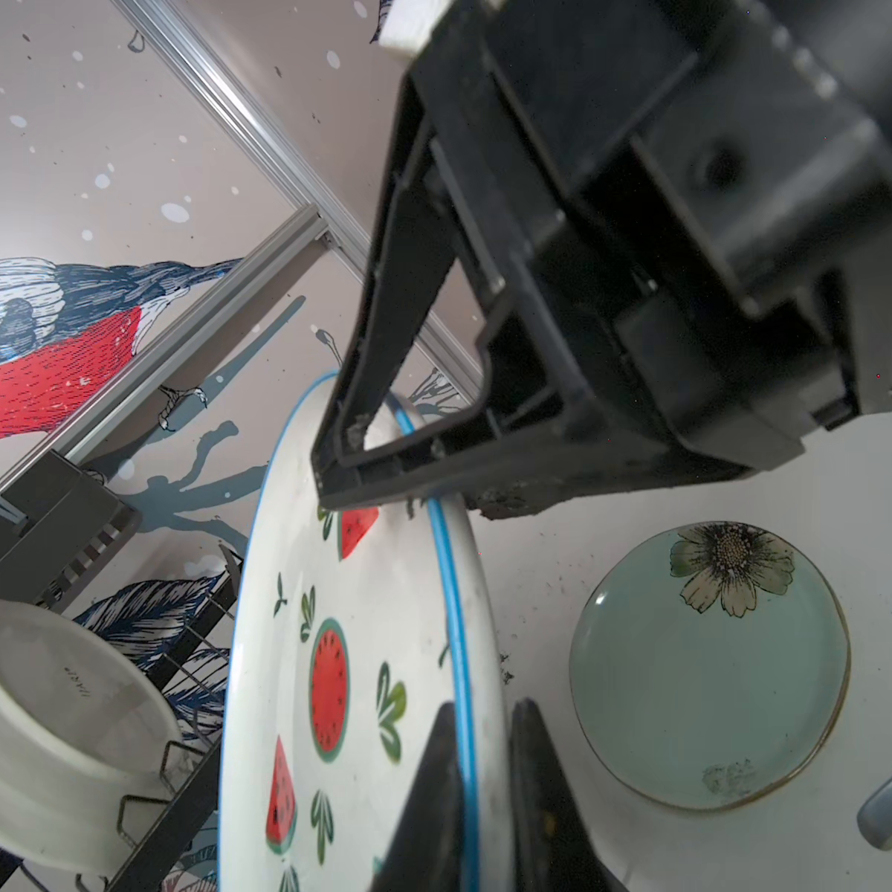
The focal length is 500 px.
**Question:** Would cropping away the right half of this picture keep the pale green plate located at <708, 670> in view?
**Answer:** No

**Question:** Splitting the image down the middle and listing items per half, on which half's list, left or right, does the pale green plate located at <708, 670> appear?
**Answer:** Right

